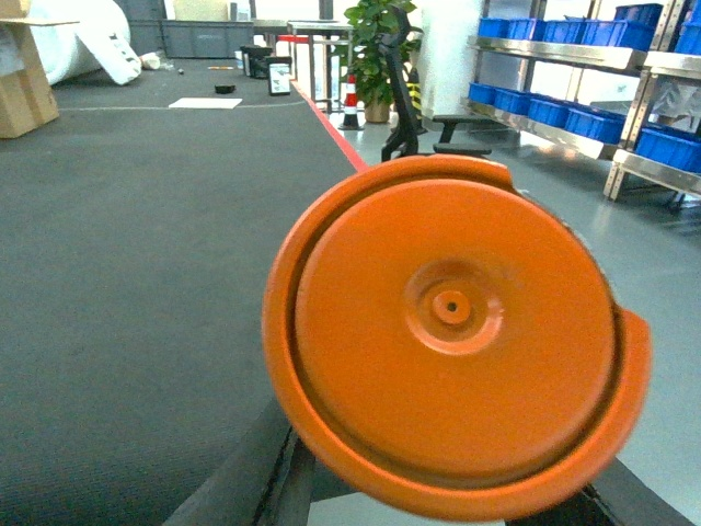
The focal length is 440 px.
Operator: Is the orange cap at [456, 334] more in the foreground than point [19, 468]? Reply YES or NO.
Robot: YES.
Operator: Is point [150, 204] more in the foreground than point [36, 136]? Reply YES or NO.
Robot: YES.
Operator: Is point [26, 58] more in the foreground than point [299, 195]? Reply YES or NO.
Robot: NO.
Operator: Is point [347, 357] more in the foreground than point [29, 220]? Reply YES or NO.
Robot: YES.
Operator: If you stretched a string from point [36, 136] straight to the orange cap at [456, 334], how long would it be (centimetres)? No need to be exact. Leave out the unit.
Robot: 135
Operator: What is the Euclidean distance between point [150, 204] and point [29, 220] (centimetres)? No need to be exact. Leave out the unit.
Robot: 18
